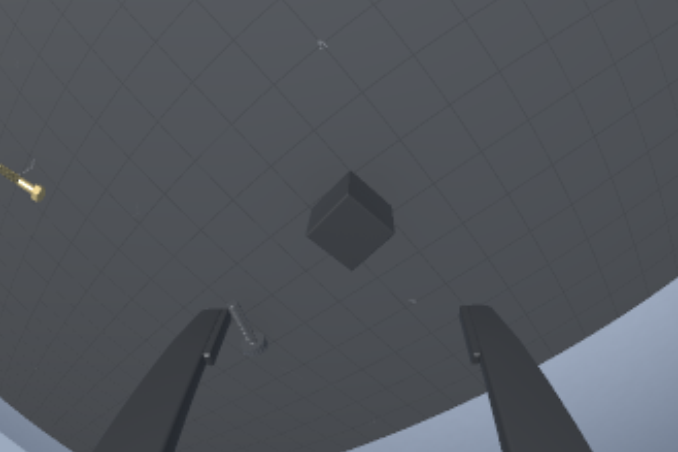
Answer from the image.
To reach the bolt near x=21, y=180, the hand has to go left.
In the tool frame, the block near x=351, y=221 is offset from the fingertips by 0.001 m right, 0.005 m up and 0.045 m forward.
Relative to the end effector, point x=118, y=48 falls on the left.
